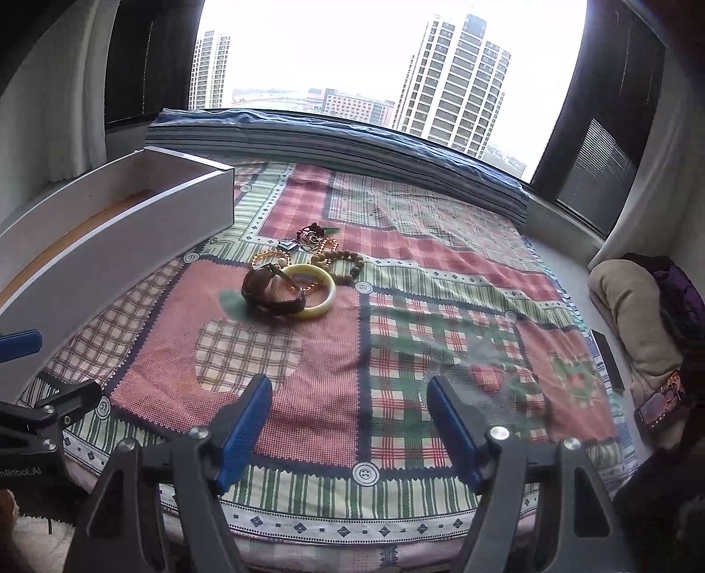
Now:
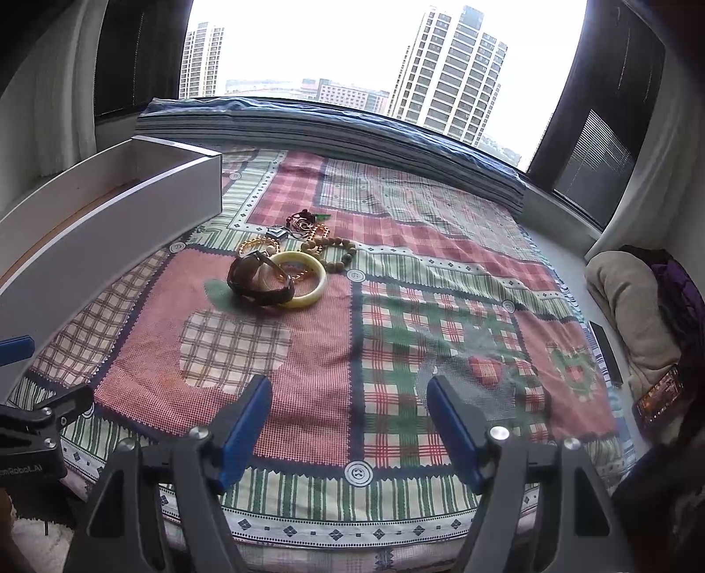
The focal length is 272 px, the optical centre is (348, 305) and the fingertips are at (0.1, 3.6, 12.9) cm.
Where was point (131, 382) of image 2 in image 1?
[147, 386]
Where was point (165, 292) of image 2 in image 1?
[181, 301]
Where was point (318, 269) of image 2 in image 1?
[327, 281]
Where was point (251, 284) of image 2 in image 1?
[264, 295]
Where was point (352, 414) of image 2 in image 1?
[360, 418]
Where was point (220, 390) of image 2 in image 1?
[235, 395]
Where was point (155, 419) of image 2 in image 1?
[171, 421]
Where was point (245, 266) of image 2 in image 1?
[258, 278]
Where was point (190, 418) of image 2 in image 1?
[206, 421]
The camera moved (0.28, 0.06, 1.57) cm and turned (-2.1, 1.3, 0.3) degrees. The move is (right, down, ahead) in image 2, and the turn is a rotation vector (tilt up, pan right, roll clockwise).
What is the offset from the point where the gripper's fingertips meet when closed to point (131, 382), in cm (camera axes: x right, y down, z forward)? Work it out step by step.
In image 1: (147, 386)
Lens distortion: too large to triangulate
Estimated depth ≈ 17.9 cm
Right of the camera ≈ -19.6 cm
Down from the camera ≈ 7.0 cm
Offset = (right, down, depth) − fingertips = (-19.6, 7.0, 17.9) − (0.1, 3.6, 12.9) = (-19.7, 3.4, 5.0) cm
If I closed now, would that point be between the fingertips? no
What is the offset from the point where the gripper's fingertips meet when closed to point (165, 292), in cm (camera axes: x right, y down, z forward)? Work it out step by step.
In image 1: (181, 301)
Lens distortion: too large to triangulate
Estimated depth ≈ 25.8 cm
Right of the camera ≈ -20.7 cm
Down from the camera ≈ -1.4 cm
Offset = (right, down, depth) − fingertips = (-20.7, -1.4, 25.8) − (0.1, 3.6, 12.9) = (-20.8, -5.0, 12.9) cm
If I closed now, would that point be between the fingertips? no
